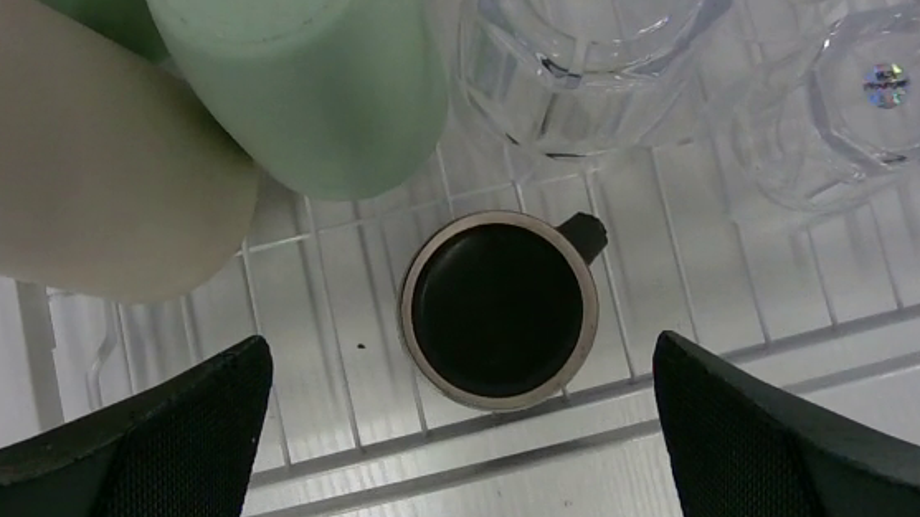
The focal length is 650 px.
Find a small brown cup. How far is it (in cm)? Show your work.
Position in the image: (499, 309)
Edge pixels: (487, 410), (509, 212)
Apparent size = √((509 − 487)² + (410 − 212)²) = 199 px
True size ≈ 5.1 cm
Distance from the camera = focal length × true size / apparent size = 650 × 5.1 / 199 = 16.7 cm
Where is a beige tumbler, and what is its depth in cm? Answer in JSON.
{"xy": [58, 166], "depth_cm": 14.6}
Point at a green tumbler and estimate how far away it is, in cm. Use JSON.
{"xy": [298, 25], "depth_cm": 14.4}
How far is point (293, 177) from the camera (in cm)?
21.2
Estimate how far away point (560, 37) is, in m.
0.162
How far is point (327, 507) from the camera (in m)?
0.283
